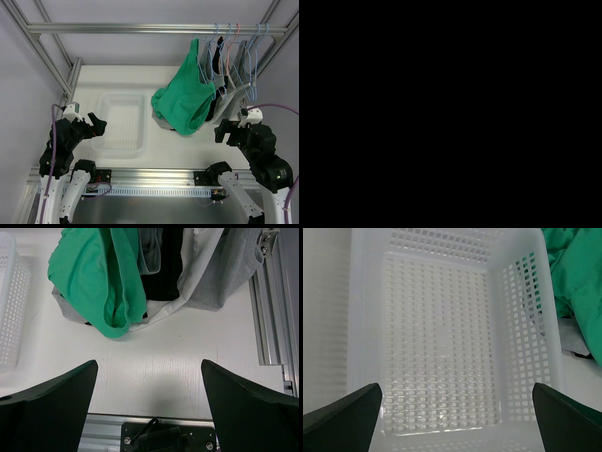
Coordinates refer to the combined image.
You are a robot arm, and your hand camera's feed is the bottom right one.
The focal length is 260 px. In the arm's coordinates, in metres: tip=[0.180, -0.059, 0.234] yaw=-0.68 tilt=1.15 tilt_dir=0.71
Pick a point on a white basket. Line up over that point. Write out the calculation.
White basket: at (444, 346)
Where the gripper would land: (395, 406)
Error right in the picture ≈ 0.068 m
Error up in the picture ≈ 0.090 m
Picture right, in the arm's axes = (cos(yaw), sin(yaw)) = (cos(-0.68), sin(-0.68)) = (0.778, -0.629)
Picture up, in the arm's axes = (-sin(yaw), cos(yaw)) = (0.629, 0.778)
Move = error right * picture right + error up * picture up = 0.068 * (0.778, -0.629) + 0.090 * (0.629, 0.778) = (0.110, 0.027) m
New position = tip + move = (0.180, -0.059) + (0.110, 0.027) = (0.290, -0.032) m
Length of the move = sqrt(0.110^2 + 0.027^2) = 0.113 m
Already lined up (within 0.02 m)? 0.113 >= 0.02, so no
